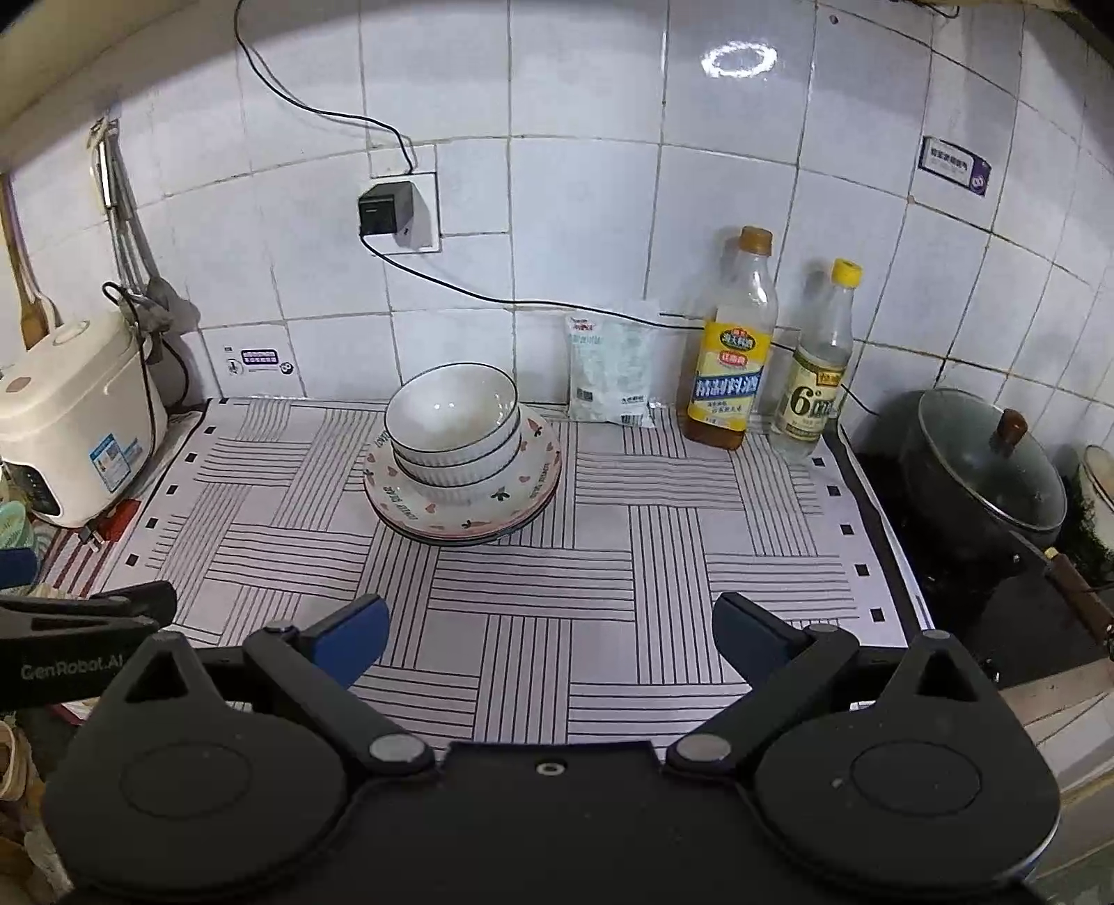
Looking at the front of a transparency of this image, is the white packet at pixel 609,350 on the right or left of the plugged-in charger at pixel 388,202?
a) left b) right
b) right
Would moving the plugged-in charger rightward in the camera view bring it horizontally closer to the white packet at pixel 609,350?
a) yes b) no
a) yes
